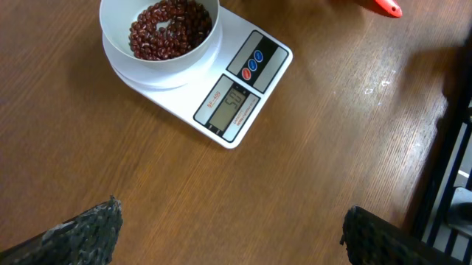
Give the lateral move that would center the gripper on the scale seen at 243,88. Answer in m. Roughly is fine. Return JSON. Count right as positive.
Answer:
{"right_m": 0.01}
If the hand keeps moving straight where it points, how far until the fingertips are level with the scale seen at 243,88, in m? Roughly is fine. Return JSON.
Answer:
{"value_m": 0.22}
